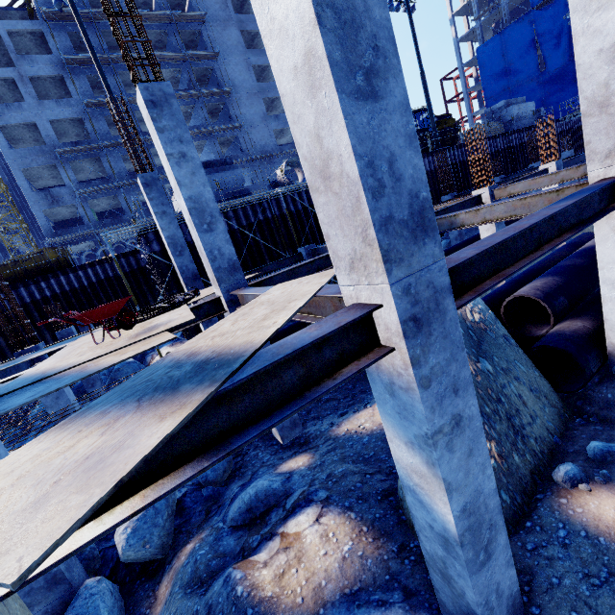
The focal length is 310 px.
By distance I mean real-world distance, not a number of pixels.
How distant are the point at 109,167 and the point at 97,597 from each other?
38.5 metres

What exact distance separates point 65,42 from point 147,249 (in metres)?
33.4

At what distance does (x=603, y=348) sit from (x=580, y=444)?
75.4 inches

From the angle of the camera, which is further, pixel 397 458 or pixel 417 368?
pixel 397 458

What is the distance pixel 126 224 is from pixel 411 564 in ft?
122

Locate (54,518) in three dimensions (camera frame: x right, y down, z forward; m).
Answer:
(-0.87, 0.73, 1.06)

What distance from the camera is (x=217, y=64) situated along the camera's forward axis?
37875 mm

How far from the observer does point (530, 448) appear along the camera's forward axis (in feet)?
15.2

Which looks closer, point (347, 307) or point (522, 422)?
point (347, 307)

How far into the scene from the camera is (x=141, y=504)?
5.15ft

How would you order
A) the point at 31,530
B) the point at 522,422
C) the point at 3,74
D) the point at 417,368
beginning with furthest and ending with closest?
the point at 3,74 > the point at 522,422 > the point at 417,368 > the point at 31,530

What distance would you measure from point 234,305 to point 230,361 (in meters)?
4.74

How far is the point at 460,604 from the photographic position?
307 cm

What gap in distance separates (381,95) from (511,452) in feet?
16.0

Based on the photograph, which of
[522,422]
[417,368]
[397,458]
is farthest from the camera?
[522,422]

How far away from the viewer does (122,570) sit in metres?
6.37

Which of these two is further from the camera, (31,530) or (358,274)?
(358,274)

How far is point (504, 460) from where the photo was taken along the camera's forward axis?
4.30m

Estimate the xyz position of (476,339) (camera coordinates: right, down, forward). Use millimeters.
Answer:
(2929, 559, 5340)

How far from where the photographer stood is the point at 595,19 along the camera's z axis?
4.14 meters

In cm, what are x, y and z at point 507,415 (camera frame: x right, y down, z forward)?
(306, 165, 470)

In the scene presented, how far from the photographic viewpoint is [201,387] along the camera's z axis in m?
1.78

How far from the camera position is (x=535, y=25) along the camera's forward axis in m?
42.5
